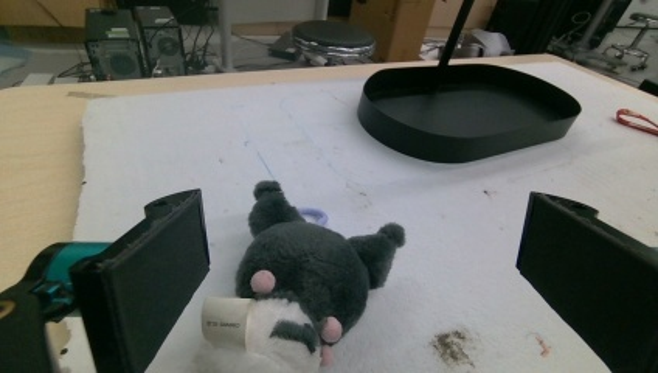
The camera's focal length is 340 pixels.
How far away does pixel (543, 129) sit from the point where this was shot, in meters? 0.365 meters.
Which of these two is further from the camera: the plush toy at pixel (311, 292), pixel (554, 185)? Pixel (554, 185).
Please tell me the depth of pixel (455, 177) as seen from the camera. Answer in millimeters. 314 millimeters.
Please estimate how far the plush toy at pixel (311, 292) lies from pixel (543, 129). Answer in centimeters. 34.4 centimeters.
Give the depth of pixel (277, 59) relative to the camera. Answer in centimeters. 202.7 centimeters.
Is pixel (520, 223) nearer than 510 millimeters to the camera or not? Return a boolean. True
